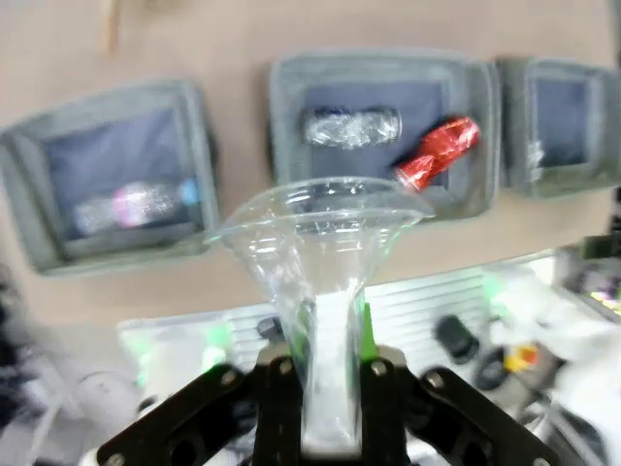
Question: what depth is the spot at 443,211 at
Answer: 48.8 centimeters.

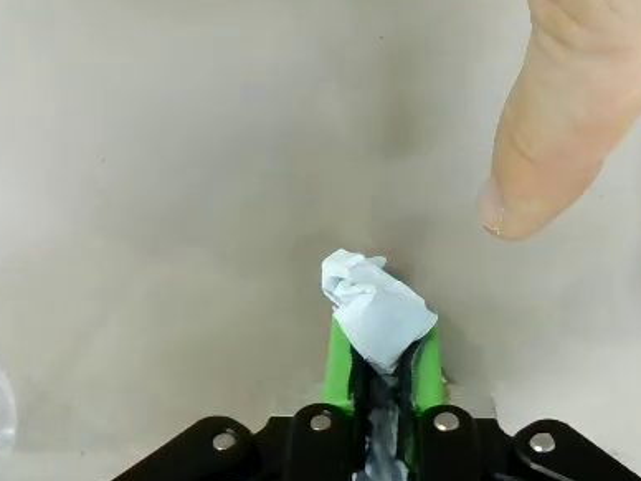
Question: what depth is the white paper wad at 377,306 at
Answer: 13.8 centimeters.

